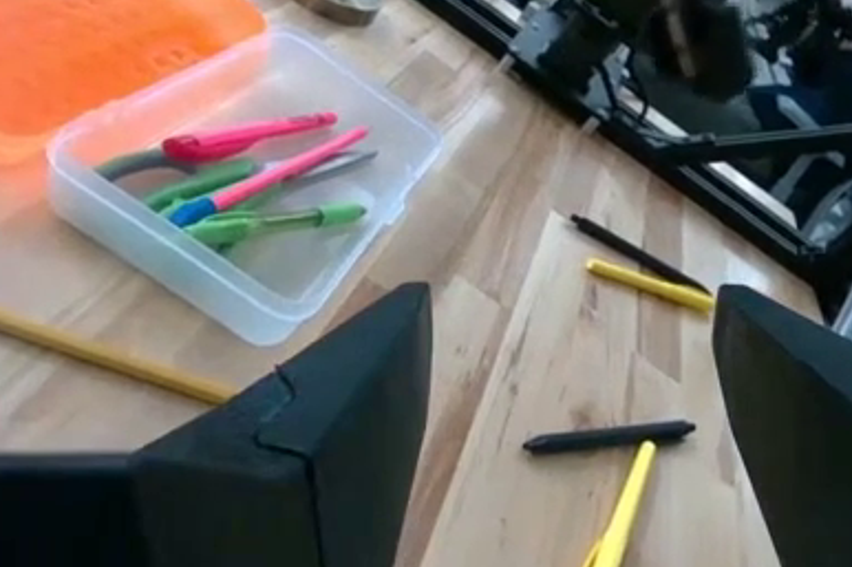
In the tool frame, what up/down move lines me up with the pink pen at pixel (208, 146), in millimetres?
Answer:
Down: 45 millimetres
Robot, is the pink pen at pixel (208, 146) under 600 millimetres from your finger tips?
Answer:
Yes
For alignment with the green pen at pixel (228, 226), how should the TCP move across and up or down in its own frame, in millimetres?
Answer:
Left: 150 millimetres and down: 73 millimetres
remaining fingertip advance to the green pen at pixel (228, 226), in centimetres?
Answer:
About 21.8 centimetres
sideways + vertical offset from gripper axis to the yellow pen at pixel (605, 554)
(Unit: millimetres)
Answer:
Right: 31 millimetres and down: 220 millimetres
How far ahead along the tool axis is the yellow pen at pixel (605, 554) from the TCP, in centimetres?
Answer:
About 16.4 centimetres
